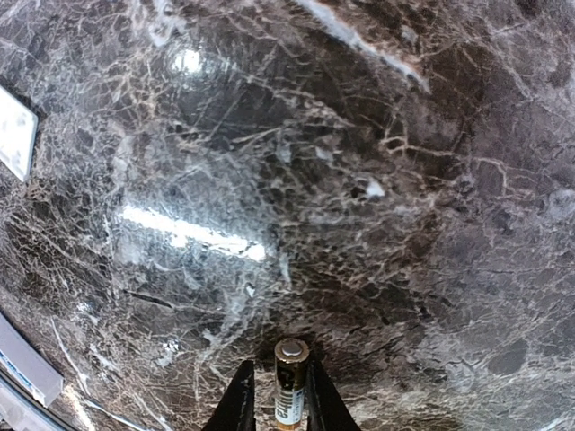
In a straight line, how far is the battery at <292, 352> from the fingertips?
12 millimeters
